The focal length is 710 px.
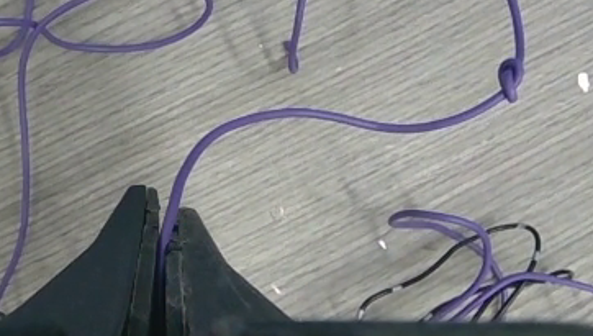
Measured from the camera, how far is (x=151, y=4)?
197 millimetres

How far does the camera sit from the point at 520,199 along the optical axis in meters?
0.230

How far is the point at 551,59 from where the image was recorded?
230mm

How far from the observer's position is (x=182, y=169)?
7.63 inches

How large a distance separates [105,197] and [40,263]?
2.6 centimetres

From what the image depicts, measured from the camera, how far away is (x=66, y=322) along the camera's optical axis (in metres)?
0.080

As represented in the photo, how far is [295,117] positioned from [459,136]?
51 millimetres

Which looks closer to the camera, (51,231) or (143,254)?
(143,254)

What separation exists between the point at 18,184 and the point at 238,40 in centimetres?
7.5

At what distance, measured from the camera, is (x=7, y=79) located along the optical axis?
0.615 ft

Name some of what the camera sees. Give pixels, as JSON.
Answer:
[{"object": "purple cable", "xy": [402, 128]}]

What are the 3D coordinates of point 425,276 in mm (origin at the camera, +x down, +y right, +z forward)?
(32, 37, 224)

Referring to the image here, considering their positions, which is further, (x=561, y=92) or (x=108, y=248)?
(x=561, y=92)

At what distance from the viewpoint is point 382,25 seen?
21.5 cm

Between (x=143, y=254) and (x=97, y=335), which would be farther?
(x=143, y=254)

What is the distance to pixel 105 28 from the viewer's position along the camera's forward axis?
19.4cm

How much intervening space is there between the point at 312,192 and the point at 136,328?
0.446 feet

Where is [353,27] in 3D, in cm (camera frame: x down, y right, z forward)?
(-4.2, 1.6, 21.3)
